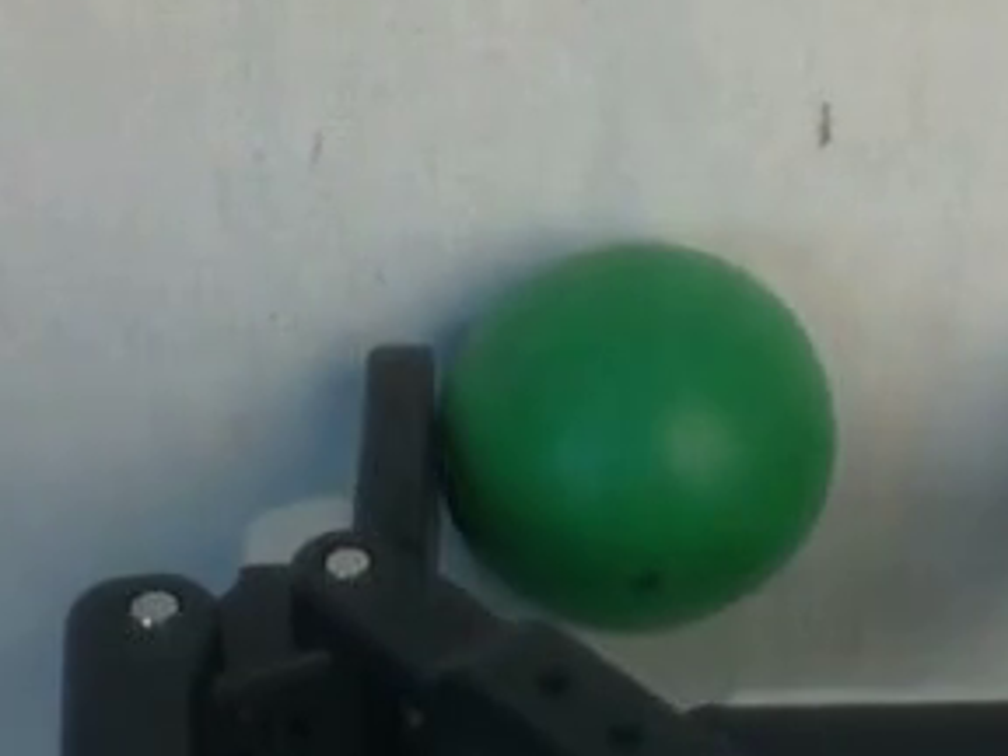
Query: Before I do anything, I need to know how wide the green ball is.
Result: Approximately 41mm.
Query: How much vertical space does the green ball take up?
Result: Approximately 46mm.
